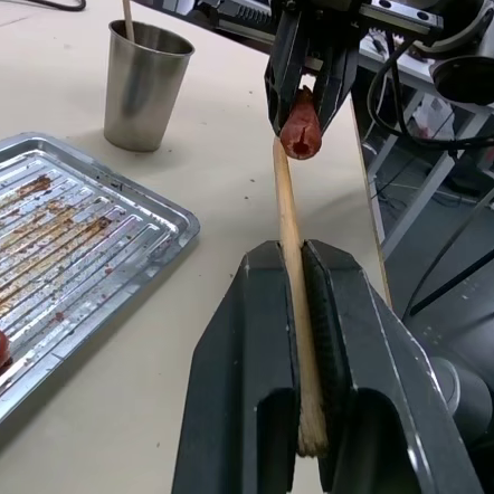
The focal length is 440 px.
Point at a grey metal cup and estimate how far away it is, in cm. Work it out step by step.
Location: (148, 85)
Edges: (145, 151), (152, 26)
Size in the image = √((152 − 145)² + (151 − 26)²) = 125 px
Real size ≈ 10.2 cm
Depth = focal length × real size / size in the image = 440 × 10.2 / 125 = 35.9 cm
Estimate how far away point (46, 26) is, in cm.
49.7
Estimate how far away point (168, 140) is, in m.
0.394
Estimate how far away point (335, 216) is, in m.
0.385
